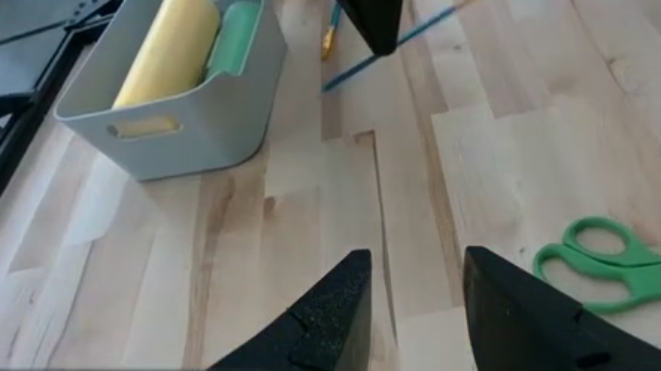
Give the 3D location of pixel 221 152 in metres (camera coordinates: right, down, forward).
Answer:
(-0.083, -0.025, 0.379)

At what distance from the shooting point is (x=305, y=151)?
1.247ft

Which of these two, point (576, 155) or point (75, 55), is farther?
point (75, 55)

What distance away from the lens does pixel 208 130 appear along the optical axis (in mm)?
359

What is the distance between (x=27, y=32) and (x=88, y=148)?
11.216 ft

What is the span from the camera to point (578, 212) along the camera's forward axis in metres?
0.271

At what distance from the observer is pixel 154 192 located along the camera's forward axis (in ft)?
1.337

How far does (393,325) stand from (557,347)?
21.5 cm

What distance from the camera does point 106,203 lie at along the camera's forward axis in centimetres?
41.9

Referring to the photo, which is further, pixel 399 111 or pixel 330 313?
pixel 399 111

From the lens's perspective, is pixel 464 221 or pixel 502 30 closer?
pixel 464 221

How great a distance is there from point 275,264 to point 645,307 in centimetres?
21.5

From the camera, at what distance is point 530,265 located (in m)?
0.261

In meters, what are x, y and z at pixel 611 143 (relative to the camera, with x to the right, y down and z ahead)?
(0.178, -0.027, 0.292)

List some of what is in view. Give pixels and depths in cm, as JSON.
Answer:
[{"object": "short orange stick", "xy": [330, 35], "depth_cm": 47.1}, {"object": "green bottle", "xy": [235, 39], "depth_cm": 41.6}, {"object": "brush", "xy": [451, 11], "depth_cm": 43.7}]

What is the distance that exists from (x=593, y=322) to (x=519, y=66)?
0.334 meters

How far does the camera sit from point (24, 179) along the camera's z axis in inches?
19.02

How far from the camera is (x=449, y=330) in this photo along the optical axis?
0.255 metres
